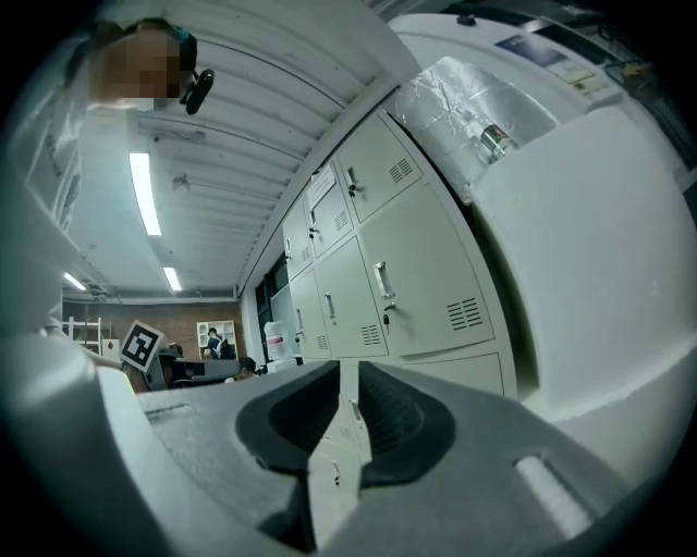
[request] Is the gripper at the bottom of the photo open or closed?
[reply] The gripper's two dark fingers appear to be slightly open, with a narrow gap between them.
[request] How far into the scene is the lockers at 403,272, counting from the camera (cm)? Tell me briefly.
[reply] Maybe 44 centimeters.
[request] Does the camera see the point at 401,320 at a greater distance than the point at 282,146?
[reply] nope
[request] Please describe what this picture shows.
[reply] A tilted fisheye view from a gripper shows its dark fingers in front of pale metal lockers, with a can by a foil-like silver surface on the right, a person with a blurred face at the upper left, and other people in the background of the room.
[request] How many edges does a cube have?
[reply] Twelve edges.
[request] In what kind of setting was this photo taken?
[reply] The photo was taken indoors, in a room resembling an office or workshop with a white ribbed ceiling and strip lights.
